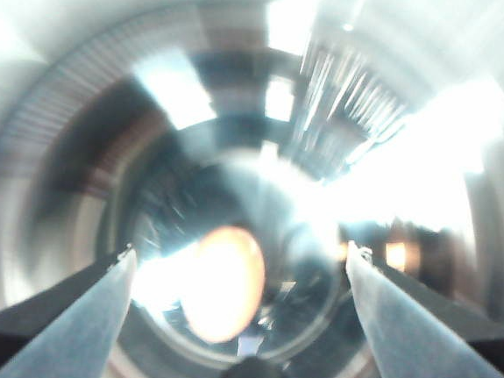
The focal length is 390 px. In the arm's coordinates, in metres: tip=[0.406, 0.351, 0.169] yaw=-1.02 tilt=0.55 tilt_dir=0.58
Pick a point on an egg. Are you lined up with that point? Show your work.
Egg: pixel (223, 281)
Where the gripper would land: (250, 254)
Error right in the picture ≈ -0.018 m
Error up in the picture ≈ -0.017 m
Picture right, in the arm's axes = (cos(yaw), sin(yaw)) = (cos(-1.02), sin(-1.02)) = (0.523, -0.852)
Picture up, in the arm's axes = (-sin(yaw), cos(yaw)) = (0.852, 0.523)
Move = error right · picture right + error up · picture up = -0.018 · (0.523, -0.852) + (-0.017) · (0.852, 0.523) = (-0.024, 0.006) m
Target = tip + move = (0.406, 0.351) + (-0.024, 0.006) = (0.382, 0.357) m
Length of the move = √((-0.024)² + 0.006²) = 0.025 m
Lined up (within 0.02 m)? 0.025 ≥ 0.02, so no
